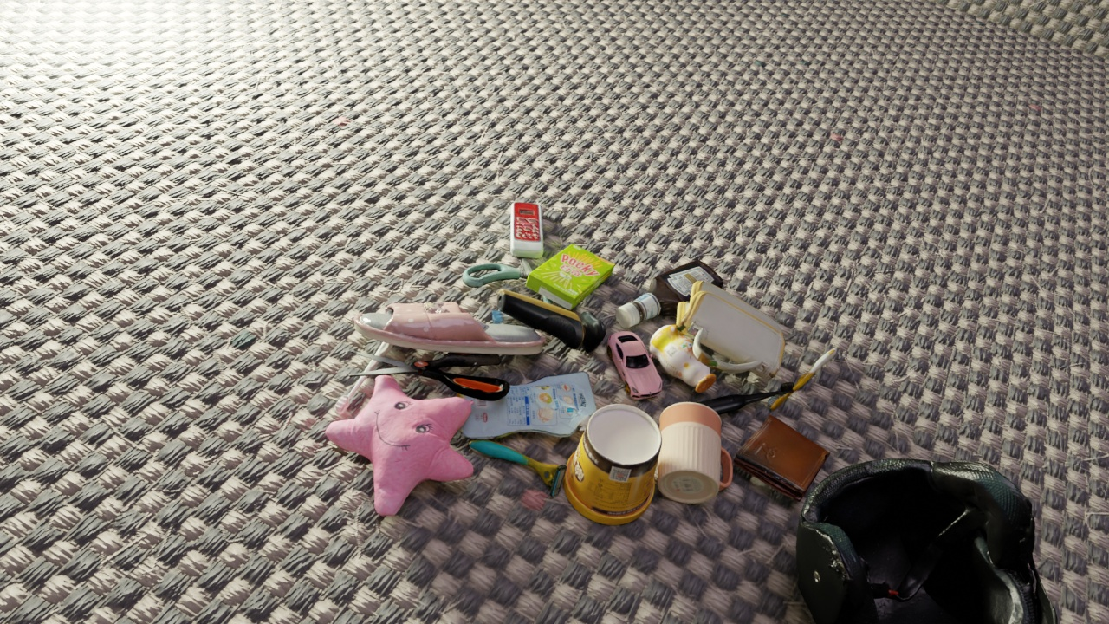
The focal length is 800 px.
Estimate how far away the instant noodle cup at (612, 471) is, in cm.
99.5
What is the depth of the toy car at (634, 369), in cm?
117.3
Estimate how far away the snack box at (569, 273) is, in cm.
127.3
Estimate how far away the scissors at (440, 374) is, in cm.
107.1
